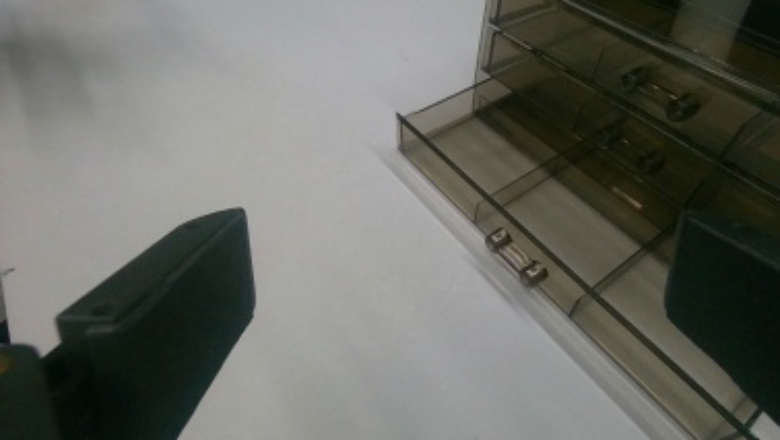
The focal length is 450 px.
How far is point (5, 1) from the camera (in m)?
0.42
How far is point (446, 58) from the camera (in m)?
0.38
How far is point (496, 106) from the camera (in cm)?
30.4
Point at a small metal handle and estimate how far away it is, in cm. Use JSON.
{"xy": [531, 271], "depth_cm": 21.5}
